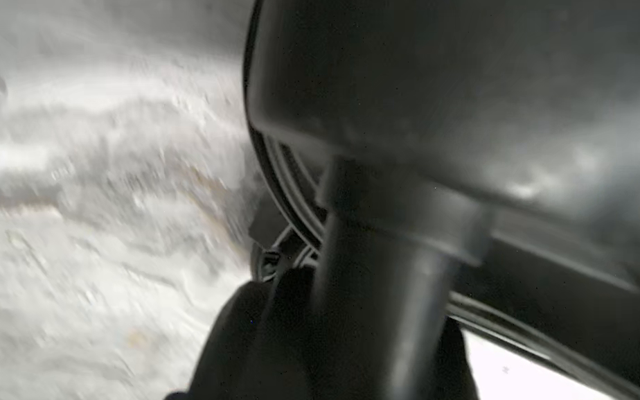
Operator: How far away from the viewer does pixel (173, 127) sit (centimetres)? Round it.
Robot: approximately 25 centimeters
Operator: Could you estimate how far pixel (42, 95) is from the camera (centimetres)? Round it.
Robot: approximately 24 centimeters
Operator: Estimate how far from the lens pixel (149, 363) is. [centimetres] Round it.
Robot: approximately 25 centimeters
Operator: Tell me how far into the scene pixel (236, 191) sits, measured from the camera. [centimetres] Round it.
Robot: approximately 25 centimeters
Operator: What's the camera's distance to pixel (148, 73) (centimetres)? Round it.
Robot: approximately 24 centimeters
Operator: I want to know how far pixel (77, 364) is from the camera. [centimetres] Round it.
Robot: approximately 25 centimeters
